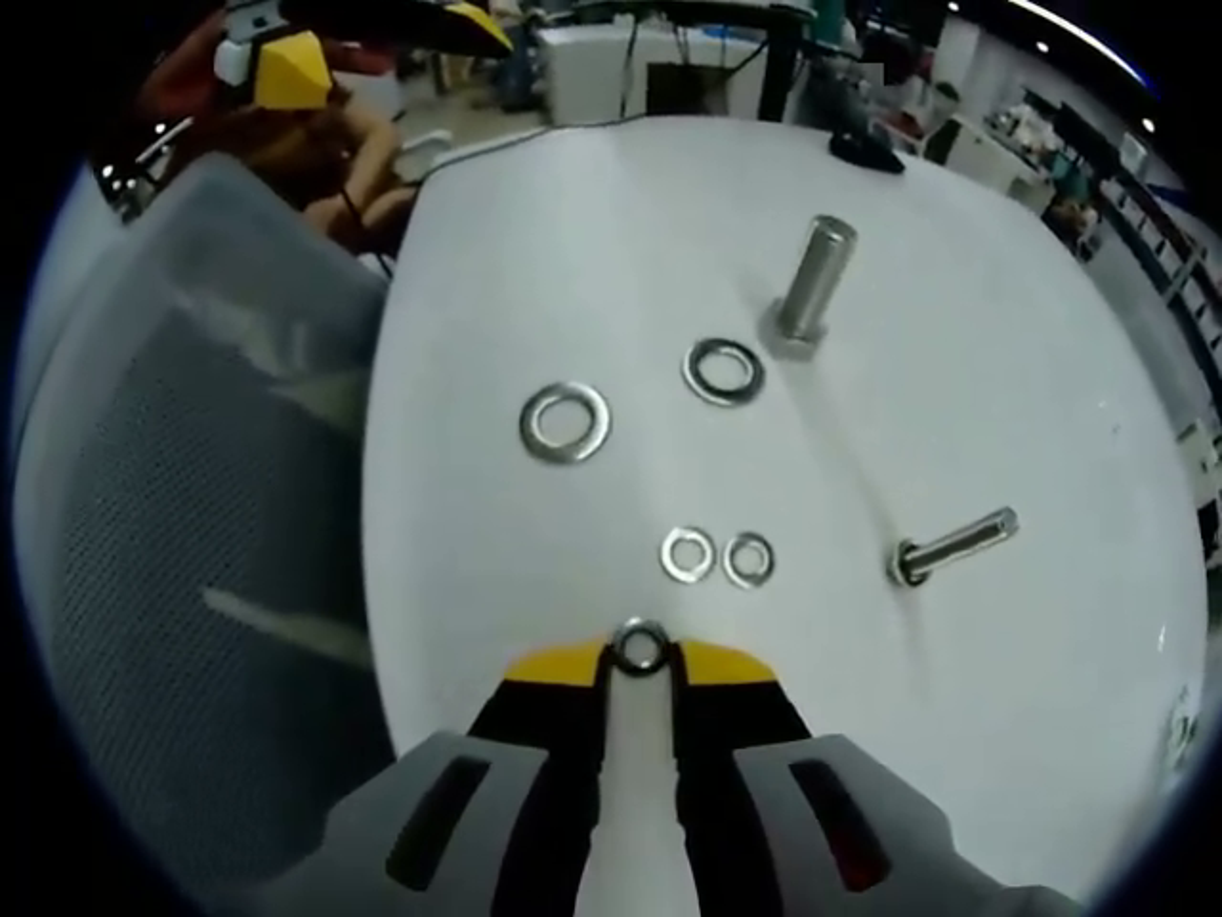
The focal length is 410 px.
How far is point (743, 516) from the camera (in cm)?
14.2
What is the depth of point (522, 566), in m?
0.135
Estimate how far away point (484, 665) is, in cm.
12.1
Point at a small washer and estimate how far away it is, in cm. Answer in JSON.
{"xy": [562, 453], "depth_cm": 15.3}
